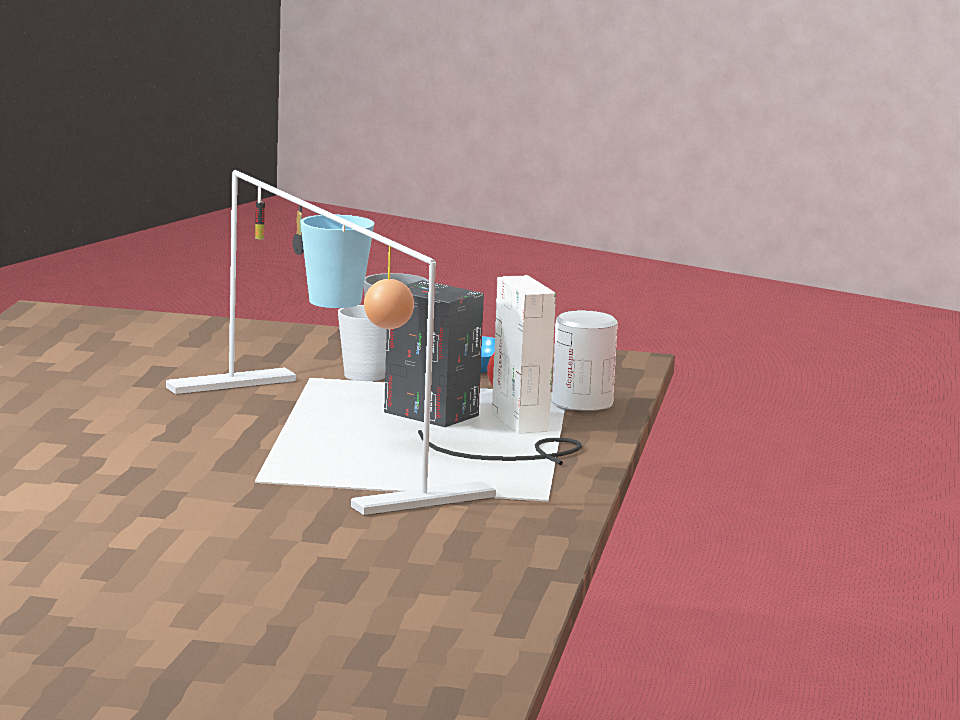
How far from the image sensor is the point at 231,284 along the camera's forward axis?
3293mm

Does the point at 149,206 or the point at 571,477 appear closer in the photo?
the point at 571,477

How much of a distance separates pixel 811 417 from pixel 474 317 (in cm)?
254.2

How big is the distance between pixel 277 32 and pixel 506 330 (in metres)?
4.38

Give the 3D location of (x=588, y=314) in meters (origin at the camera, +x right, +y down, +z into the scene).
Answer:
(0.131, -0.055, 3.287)

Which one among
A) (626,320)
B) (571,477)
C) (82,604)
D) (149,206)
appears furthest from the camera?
(149,206)

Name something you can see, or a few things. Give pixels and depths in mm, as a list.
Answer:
- cup (362, 345): 3355 mm
- can (584, 361): 3249 mm

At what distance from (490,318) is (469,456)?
3265 millimetres

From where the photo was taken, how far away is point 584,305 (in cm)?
648.6

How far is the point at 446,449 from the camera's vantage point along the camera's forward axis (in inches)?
121.44

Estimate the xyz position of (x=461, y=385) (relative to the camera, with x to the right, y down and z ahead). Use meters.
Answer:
(-0.022, 0.030, 3.196)

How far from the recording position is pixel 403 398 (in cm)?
321.4

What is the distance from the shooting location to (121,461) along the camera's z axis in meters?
3.02

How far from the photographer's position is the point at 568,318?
326.4cm

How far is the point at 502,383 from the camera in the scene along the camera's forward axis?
321.2 cm

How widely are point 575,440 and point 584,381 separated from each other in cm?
13.4

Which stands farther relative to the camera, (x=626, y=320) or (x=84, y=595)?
(x=626, y=320)

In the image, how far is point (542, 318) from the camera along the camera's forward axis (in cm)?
314.6
